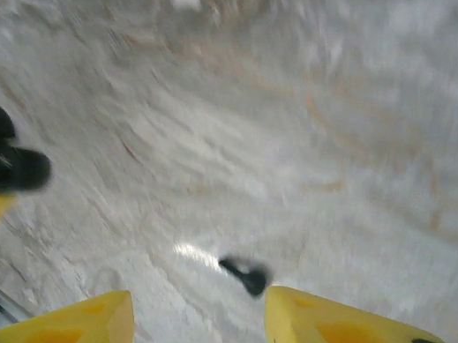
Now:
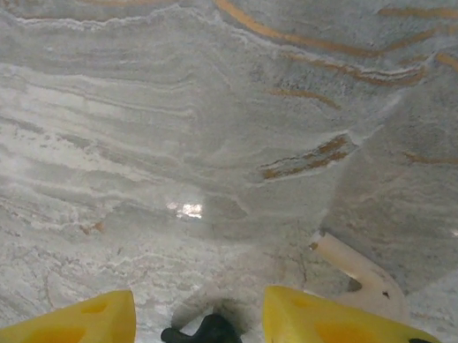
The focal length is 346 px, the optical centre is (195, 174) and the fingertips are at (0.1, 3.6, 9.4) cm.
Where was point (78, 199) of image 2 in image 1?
[194, 173]
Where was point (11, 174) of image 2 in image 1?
[158, 147]
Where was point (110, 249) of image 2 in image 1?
[199, 205]
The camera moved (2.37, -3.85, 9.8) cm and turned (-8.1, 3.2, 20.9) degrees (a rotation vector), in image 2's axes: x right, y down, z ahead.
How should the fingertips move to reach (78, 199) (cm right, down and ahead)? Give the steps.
Match in image 1: (194, 173)
Lens distortion: small
Without the rotation = (194, 173) rotated by (8.1, -3.2, -20.9) degrees = (166, 129)
Disparity in x = 166 − 78 = 88 px
Pixels from centre = 166 − 195 = -29 px
Depth = (focal length × move right − pixels from centre × move ahead) / disparity = (346 × 2.37 − (-29) × 9.8) / 88 = (820.02 − (-284.2)) / 88 = 1104.22 / 88 = 12.5 cm
Right of the camera = (x − centre x) × depth / focal length = (78 − 195) × 12.5 / 346 = -4.2 cm
Down from the camera = (y − centre y) × depth / focal length = (199 − 174) × 12.5 / 346 = 0.9 cm
From the fingertips = (right, down, depth) − fingertips = (-4.2, 0.9, 12.5) − (0.1, 3.6, 9.4) = (-4.3, -2.7, 3.1) cm
Between the fingers? no
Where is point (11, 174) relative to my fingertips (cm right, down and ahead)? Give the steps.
Match in image 1: (158, 147)
Lens distortion: small
Without the rotation = (158, 147) rotated by (8.1, -3.2, -20.9) degrees = (121, 117)
Disparity in x = 121 − 11 = 110 px
Pixels from centre = 121 − 195 = -74 px
Depth = (focal length × move right − pixels from centre × move ahead) / disparity = (346 × 2.37 − (-74) × 9.8) / 110 = (820.02 − (-725.2)) / 110 = 1545.22 / 110 = 14.0 cm
Right of the camera = (x − centre x) × depth / focal length = (11 − 195) × 14.0 / 346 = -7.4 cm
Down from the camera = (y − centre y) × depth / focal length = (174 − 174) × 14.0 / 346 = 0.0 cm
From the fingertips = (right, down, depth) − fingertips = (-7.4, 0.0, 14.0) − (0.1, 3.6, 9.4) = (-7.5, -3.6, 4.6) cm
Between the fingers? no
